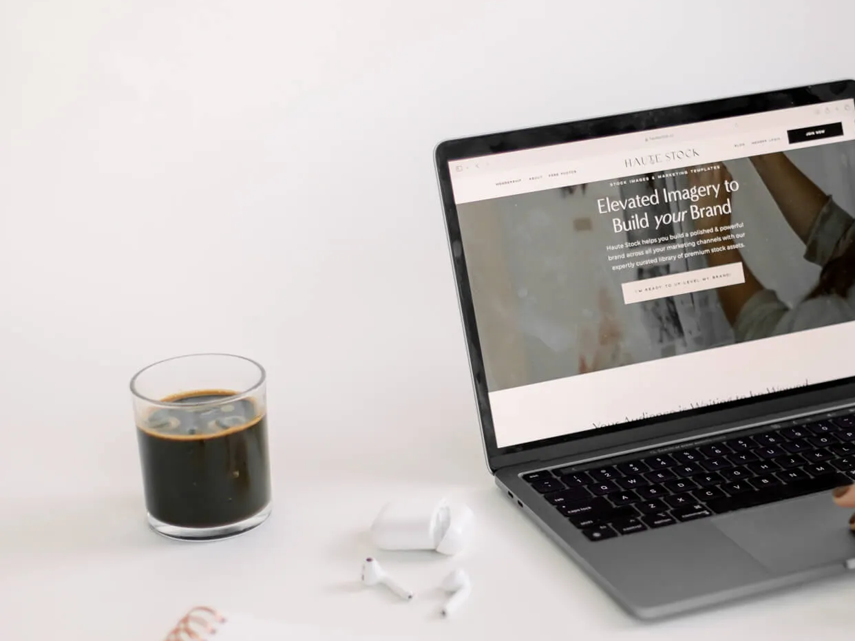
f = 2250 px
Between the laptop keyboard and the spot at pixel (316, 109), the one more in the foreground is the laptop keyboard.
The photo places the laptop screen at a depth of 1.4 m.
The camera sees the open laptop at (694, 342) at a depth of 1.4 m.
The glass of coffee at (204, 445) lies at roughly 1.3 m from the camera.
